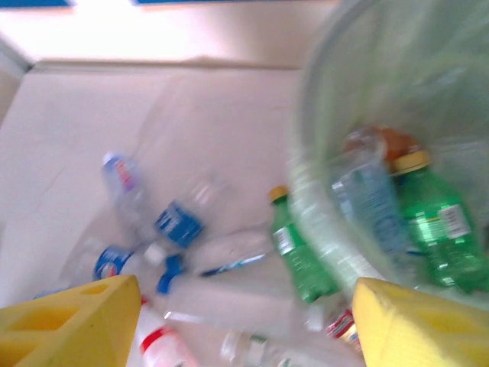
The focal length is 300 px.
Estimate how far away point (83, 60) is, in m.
0.676
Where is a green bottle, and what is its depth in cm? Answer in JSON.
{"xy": [313, 282], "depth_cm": 37.5}
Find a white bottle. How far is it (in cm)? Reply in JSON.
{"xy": [162, 347], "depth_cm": 38.9}
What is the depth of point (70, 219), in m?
0.538
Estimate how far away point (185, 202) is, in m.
0.496
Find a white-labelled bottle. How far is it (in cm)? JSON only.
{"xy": [123, 177], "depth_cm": 48.4}
